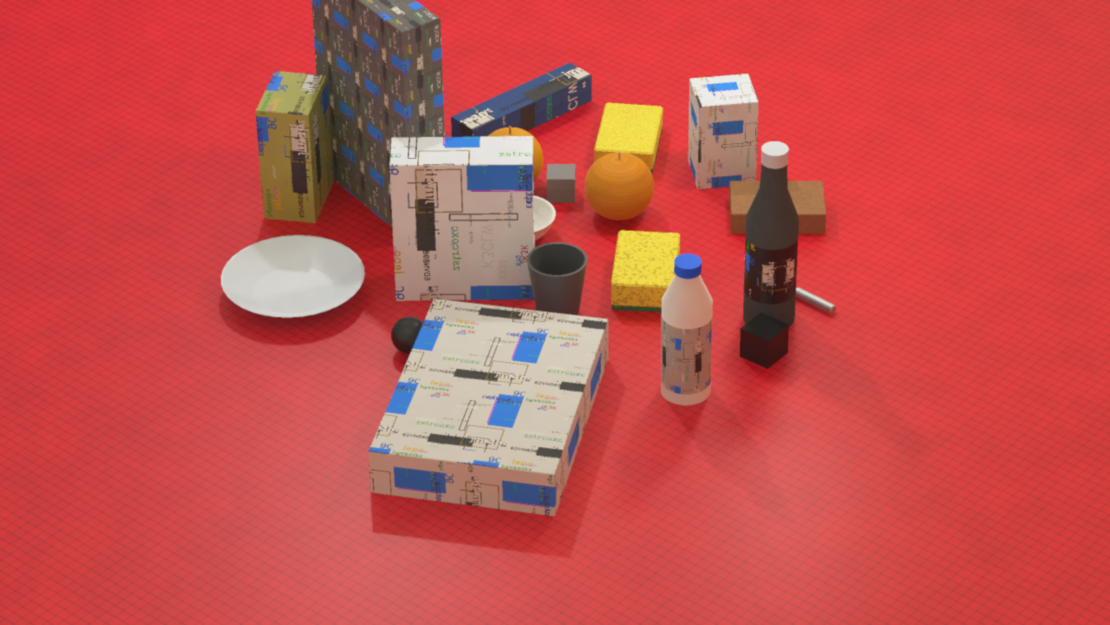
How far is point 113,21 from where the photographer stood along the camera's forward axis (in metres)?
4.166

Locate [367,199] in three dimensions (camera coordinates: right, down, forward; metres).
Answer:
(-0.228, -0.138, 3.784)

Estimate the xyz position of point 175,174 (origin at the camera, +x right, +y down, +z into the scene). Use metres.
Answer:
(-0.470, -0.170, 3.856)

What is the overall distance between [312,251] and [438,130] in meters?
0.208

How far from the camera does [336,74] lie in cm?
373.3

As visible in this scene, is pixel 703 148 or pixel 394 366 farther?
pixel 703 148

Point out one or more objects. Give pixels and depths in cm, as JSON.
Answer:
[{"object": "cube", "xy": [764, 340], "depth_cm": 349.7}]

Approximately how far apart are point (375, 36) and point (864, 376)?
69.0cm

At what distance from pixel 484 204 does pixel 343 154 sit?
307 mm

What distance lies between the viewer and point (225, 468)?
3.378m

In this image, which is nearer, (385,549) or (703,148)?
(385,549)

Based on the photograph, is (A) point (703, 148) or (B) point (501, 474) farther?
(A) point (703, 148)

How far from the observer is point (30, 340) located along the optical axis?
3.574 m

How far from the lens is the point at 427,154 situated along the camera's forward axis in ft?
11.611

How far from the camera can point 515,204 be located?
3.553m

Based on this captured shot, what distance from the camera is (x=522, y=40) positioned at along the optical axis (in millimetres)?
4114

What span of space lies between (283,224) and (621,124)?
0.447m

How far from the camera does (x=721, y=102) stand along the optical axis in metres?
3.754
